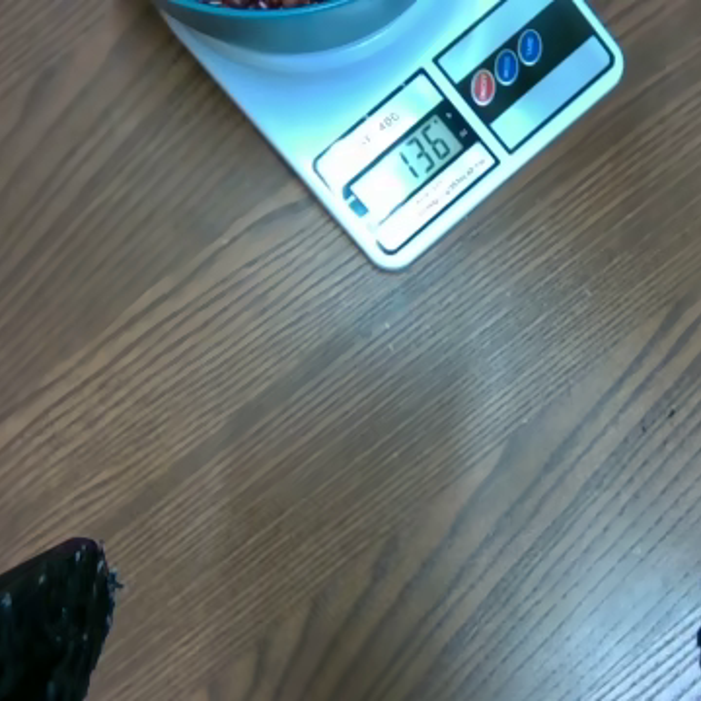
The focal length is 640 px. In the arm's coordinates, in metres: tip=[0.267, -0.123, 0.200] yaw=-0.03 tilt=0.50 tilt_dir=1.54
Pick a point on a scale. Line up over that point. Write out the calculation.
Scale: at (405, 117)
Spot straight below the gripper: (415, 443)
Gap right in the picture ≈ -0.005 m
Gap up in the picture ≈ 0.149 m
Picture right, in the arm's axes = (cos(yaw), sin(yaw)) = (cos(-0.03), sin(-0.03)) = (1.000, -0.030)
Picture up, in the arm's axes = (-sin(yaw), cos(yaw)) = (0.030, 1.000)
Move = gap right × picture right + gap up × picture up = -0.005 × (1.000, -0.030) + 0.149 × (0.030, 1.000) = (-0.001, 0.149) m
New position = tip + move = (0.267, -0.123) + (-0.001, 0.149) = (0.266, 0.026) m
Length of the move = √((-0.001)² + 0.149²) = 0.149 m
Lined up already (within 0.02 m)? 0.149 ≥ 0.02, so no
